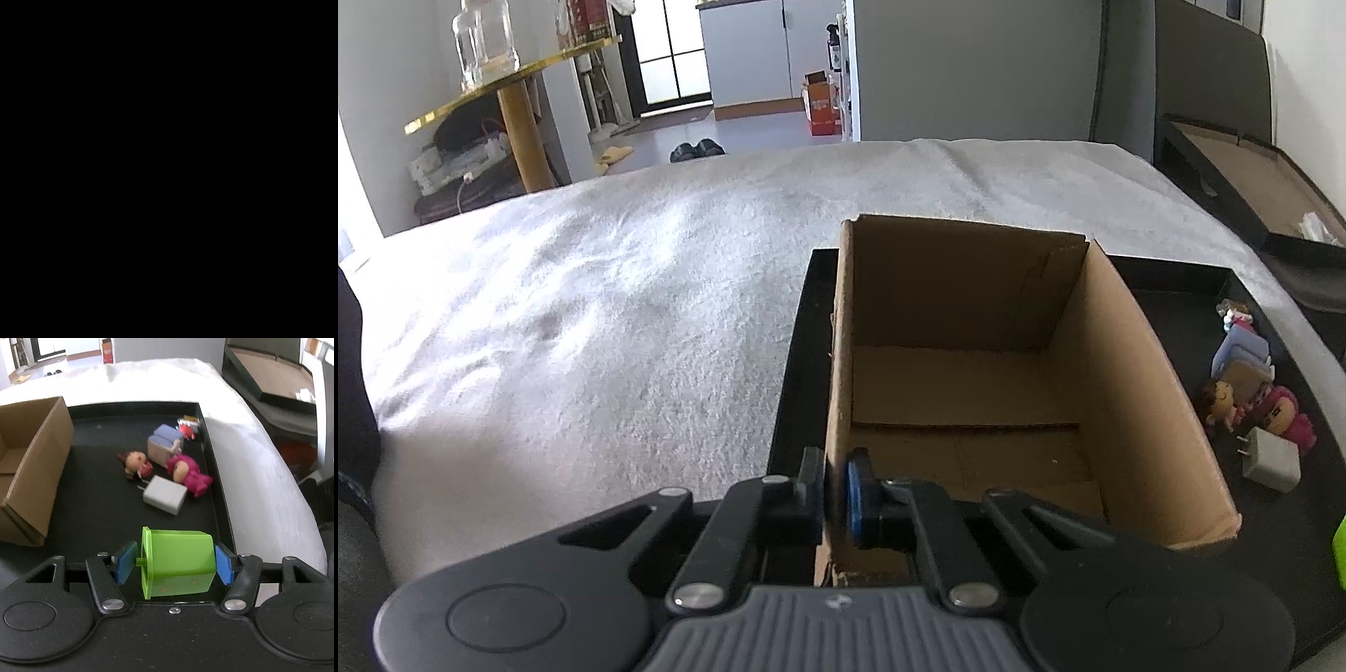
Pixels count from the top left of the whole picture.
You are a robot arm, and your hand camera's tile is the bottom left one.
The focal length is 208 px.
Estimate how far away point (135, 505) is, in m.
0.244
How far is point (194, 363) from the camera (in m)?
0.567
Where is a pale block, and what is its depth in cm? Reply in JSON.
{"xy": [163, 442], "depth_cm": 26.1}
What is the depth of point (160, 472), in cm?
27.7
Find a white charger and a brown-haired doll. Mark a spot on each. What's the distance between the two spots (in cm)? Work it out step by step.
White charger: at (165, 498), depth: about 23.4 cm
Brown-haired doll: at (136, 465), depth: about 25.7 cm
Offset across the image: about 5.6 cm
Depth offset = 25.7 - 23.4 = 2.3 cm
Total distance = sqrt(offset across the image^2 + depth offset^2) = sqrt(5.6^2 + 2.3^2) = 6.1 cm
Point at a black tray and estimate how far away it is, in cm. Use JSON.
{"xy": [102, 507], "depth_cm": 24.0}
